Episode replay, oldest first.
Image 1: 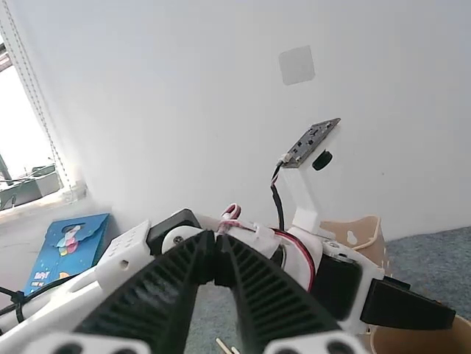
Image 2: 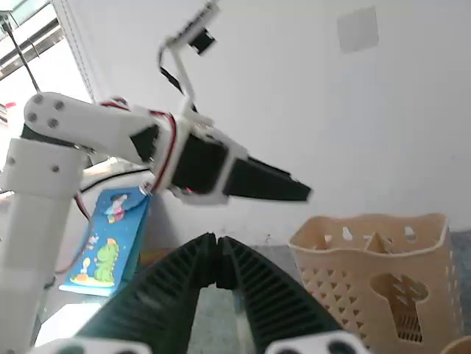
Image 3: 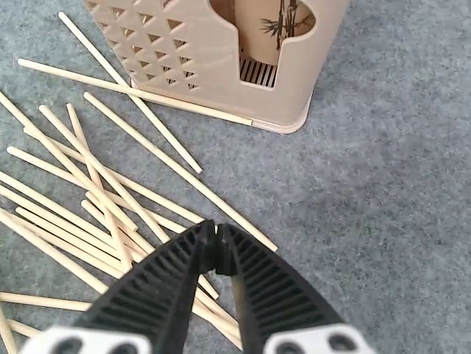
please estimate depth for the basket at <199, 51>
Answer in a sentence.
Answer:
Measured from the camera, the basket at <199, 51> is 0.190 m away.
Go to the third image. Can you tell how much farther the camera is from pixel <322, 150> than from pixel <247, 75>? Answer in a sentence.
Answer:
Compared with pixel <247, 75>, pixel <322, 150> is farther from the lens by 0.049 m.
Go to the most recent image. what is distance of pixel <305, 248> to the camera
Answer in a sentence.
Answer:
From the lens, pixel <305, 248> is about 0.236 m away.
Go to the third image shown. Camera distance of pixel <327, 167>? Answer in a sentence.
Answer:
The z-distance from the camera to pixel <327, 167> is 0.252 m.
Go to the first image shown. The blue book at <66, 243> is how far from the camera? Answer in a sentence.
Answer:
The distance from the camera to the blue book at <66, 243> is 0.782 m.
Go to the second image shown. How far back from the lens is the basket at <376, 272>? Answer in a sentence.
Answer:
From the lens, the basket at <376, 272> is about 0.301 m away.
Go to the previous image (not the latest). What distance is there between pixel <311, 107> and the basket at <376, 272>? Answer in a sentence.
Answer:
A straight line from pixel <311, 107> to the basket at <376, 272> would be 0.352 m long.
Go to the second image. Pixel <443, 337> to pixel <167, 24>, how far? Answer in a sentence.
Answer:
The actual distance between pixel <443, 337> and pixel <167, 24> is close to 0.624 m.
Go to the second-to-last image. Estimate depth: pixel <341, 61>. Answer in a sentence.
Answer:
The estimated depth of pixel <341, 61> from the camera is 0.539 m.
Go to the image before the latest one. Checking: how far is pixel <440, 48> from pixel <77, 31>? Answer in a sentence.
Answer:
The estimated distance from pixel <77, 31> to pixel <440, 48> is 0.691 m.
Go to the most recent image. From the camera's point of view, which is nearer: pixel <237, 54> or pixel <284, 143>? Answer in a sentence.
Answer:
When pixel <237, 54> and pixel <284, 143> are compared by distance to the camera, the closer is pixel <237, 54>.
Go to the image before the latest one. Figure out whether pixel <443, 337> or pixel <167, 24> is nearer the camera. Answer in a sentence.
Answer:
Between pixel <167, 24> and pixel <443, 337>, the one more in the foreground is pixel <443, 337>.
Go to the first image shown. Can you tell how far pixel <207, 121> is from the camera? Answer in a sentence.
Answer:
The photo places pixel <207, 121> at a depth of 0.661 m.
